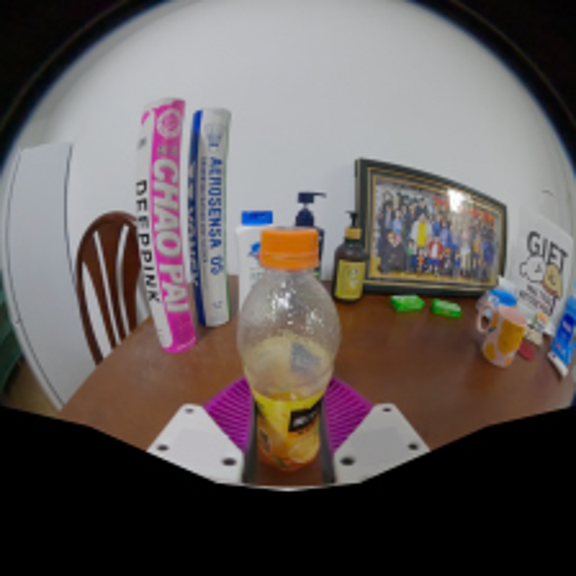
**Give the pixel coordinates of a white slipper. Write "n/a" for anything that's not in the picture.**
n/a

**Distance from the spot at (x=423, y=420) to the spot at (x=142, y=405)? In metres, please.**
approx. 0.358 m

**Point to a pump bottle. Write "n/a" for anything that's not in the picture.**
(x=348, y=258)

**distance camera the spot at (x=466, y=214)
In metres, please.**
approx. 0.506 m

